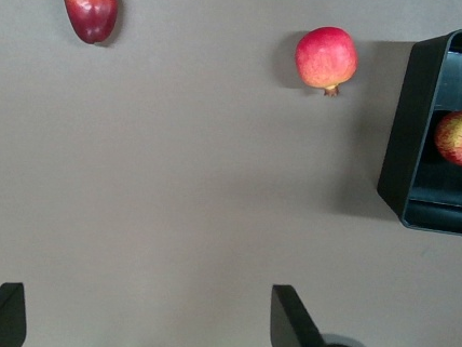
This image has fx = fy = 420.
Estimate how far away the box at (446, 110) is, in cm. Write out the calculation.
True size ~ 24.6 cm
Opposite edges: (446, 36), (446, 230)
Size in the image = 230 - 36 = 194 px
Distance = focal length * true size / size in the image = 420 * 24.6 / 194 = 53.3 cm
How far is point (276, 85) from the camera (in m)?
0.592
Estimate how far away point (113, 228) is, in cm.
65.8
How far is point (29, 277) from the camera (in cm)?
68.8
